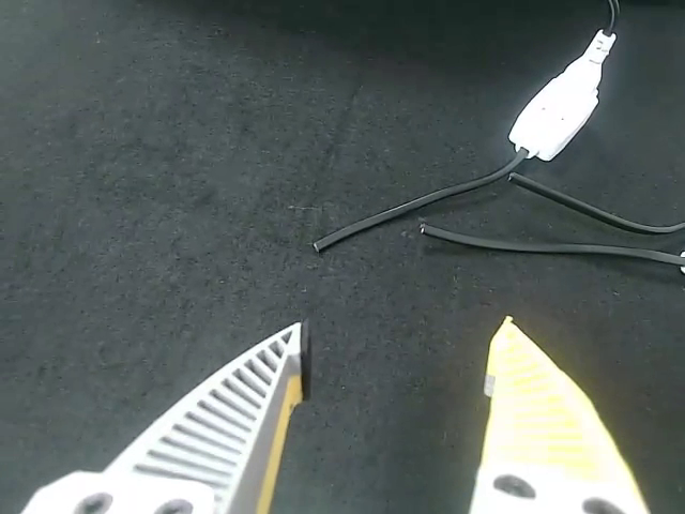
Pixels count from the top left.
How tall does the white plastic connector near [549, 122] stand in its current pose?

It stands 4.9 centimeters high.

